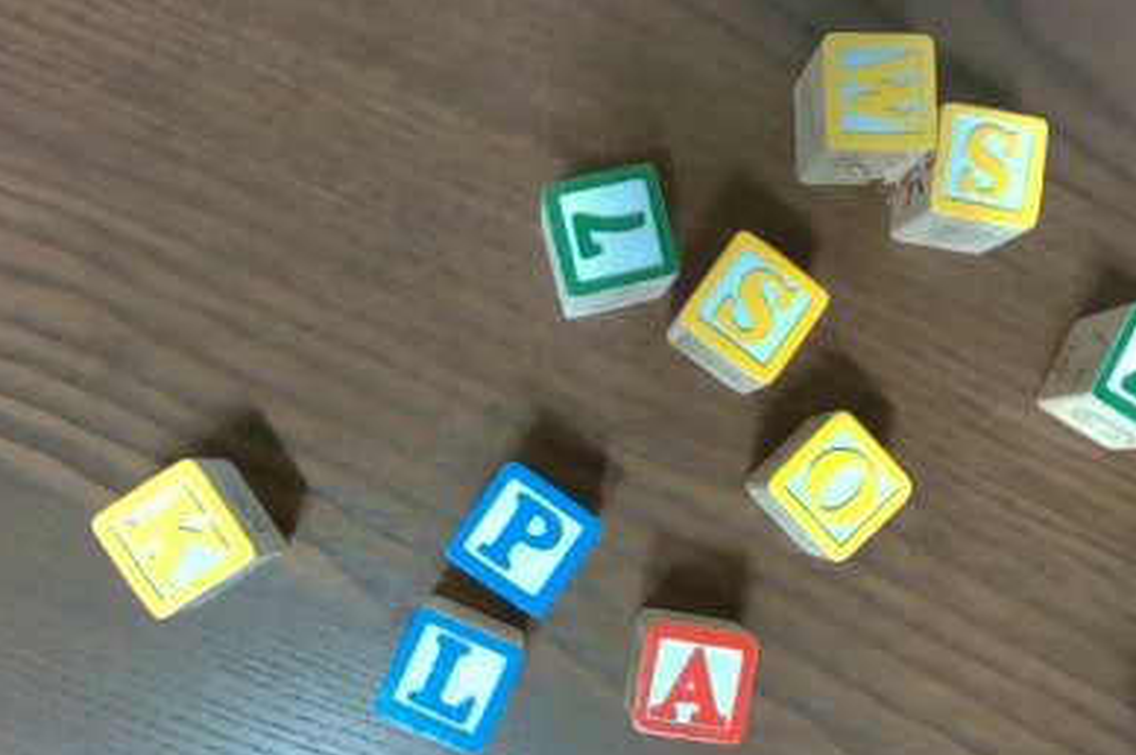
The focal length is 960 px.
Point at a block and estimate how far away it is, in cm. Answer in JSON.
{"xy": [185, 534], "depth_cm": 23.5}
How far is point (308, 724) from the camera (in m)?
0.270
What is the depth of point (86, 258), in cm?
25.9
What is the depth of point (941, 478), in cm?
28.4
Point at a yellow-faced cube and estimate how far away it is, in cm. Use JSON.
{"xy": [756, 302], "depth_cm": 24.6}
